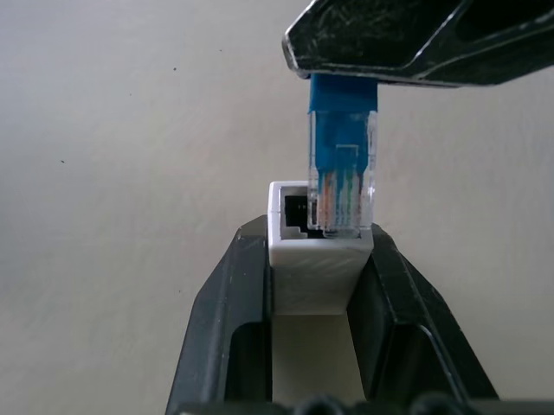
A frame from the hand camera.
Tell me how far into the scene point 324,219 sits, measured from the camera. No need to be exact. It's 6cm away.
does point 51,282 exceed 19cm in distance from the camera no
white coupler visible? yes
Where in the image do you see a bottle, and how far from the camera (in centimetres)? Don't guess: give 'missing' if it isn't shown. missing
